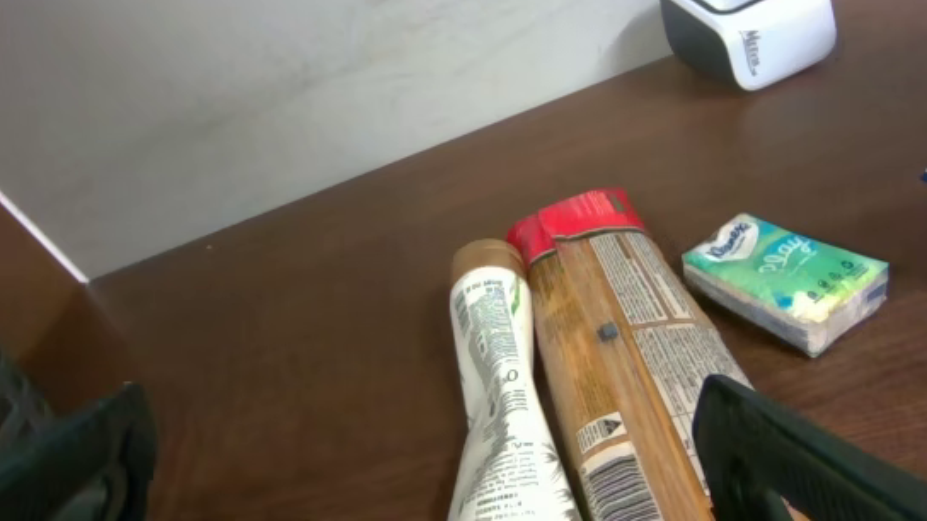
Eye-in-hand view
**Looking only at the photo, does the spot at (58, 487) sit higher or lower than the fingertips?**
The spot at (58, 487) is lower in the photo.

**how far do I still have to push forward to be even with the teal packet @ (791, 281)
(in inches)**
6 inches along the approach axis.

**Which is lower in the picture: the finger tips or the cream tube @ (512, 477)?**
The cream tube @ (512, 477) is lower in the picture.

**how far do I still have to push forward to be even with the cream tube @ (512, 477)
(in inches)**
3 inches along the approach axis.

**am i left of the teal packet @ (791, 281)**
yes

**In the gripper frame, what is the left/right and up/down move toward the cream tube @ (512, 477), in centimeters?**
The in-plane displacement from the gripper axis to the cream tube @ (512, 477) amounts to 3 centimeters to the right and 12 centimeters down.

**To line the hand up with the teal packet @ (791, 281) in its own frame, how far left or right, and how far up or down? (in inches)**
Move the gripper 7 inches to the right and 3 inches down.

